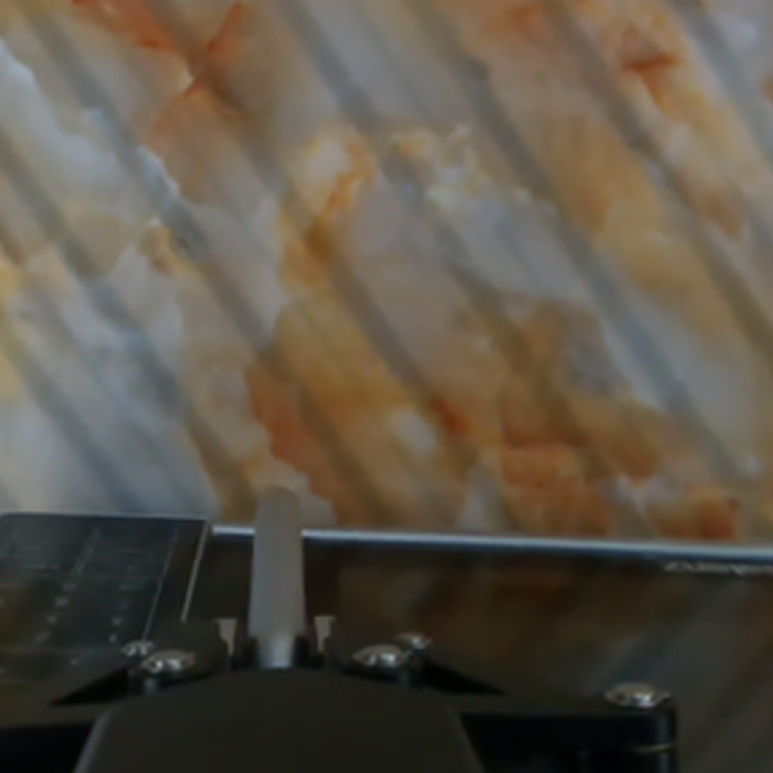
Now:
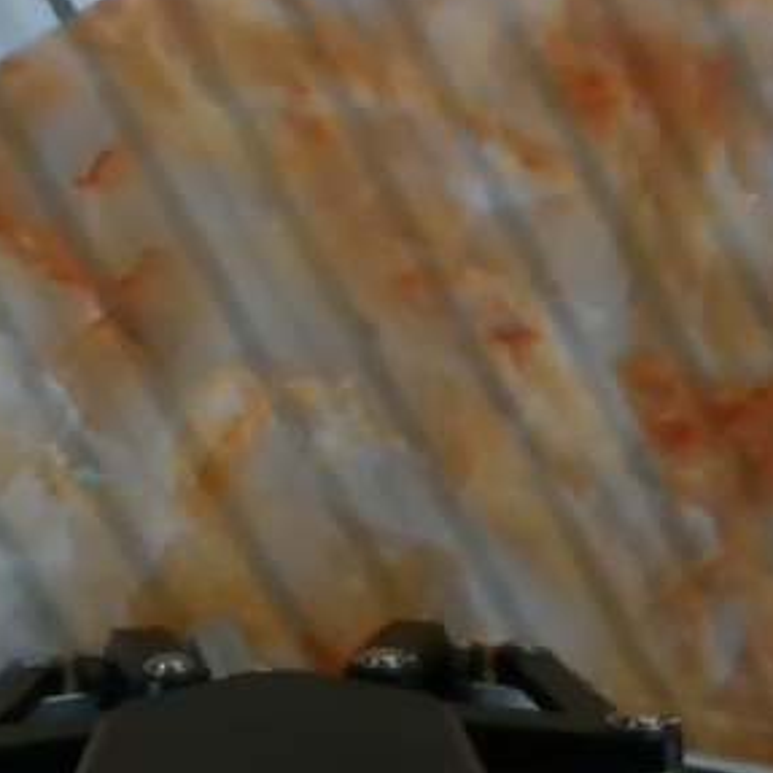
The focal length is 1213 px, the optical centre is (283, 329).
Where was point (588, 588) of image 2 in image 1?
[747, 338]
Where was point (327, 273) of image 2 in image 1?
[429, 11]
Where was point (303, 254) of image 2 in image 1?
out of view
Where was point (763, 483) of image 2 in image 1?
out of view
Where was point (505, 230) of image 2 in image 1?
out of view
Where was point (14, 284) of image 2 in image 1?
[101, 53]
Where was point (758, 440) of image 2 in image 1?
out of view
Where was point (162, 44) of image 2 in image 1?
out of view
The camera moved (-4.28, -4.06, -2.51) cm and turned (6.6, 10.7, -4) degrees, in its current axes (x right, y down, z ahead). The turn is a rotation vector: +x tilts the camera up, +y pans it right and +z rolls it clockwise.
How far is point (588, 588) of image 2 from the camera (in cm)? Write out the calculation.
In image 1: (747, 338)
Lens distortion: small
With the camera's turn undone = (747, 338) rotated by (-6.6, -10.7, 4) degrees = (498, 498)
Disparity in x = 498 - 588 = -90 px
Pixels from centre = 498 - 283 = 215 px
Depth = (focal length * move right - pixels from centre * move ahead) / disparity = (1213 * (-4.28) - 215 * (-2.51)) / (-90) = (-5191.64 - (-539.65)) / (-90) = -4651.99 / (-90) = 51.7 cm
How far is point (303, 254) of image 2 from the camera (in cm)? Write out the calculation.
In image 1: out of view, so can't triangulate
Estimated depth ≈ 48.7 cm
